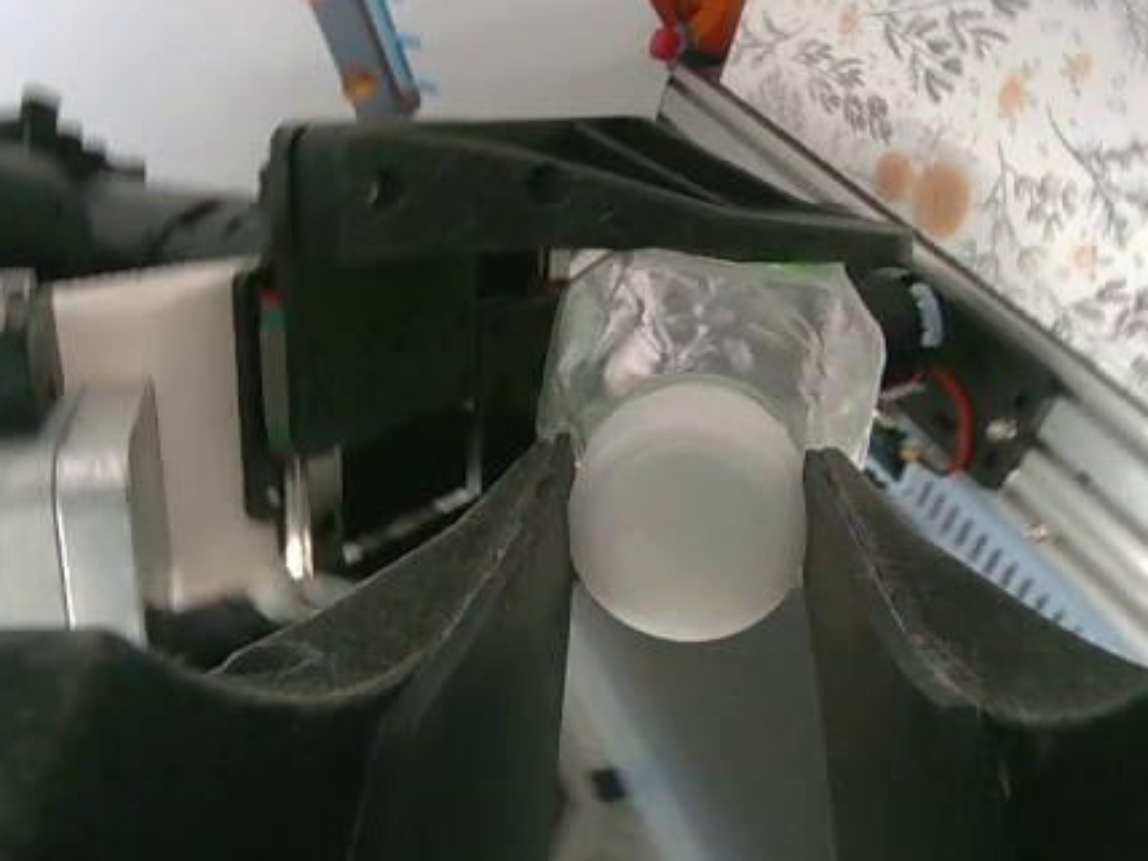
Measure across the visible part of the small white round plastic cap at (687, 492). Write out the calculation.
Actual span ≈ 3.4 cm
Edges: (687, 381), (687, 640)
Span in pixels = 640 - 381 = 259 px
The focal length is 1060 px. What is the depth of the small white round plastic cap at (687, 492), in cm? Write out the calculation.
Depth = focal length · actual span / span in pixels = 1060 · 3.4 / 259 = 13.9 cm
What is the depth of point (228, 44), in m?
0.64
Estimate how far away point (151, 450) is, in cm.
16.8
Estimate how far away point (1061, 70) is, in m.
0.50
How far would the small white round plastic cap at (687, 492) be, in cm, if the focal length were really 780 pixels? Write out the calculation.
Depth = focal length · actual span / span in pixels = 780 · 3.4 / 259 = 10.2 cm
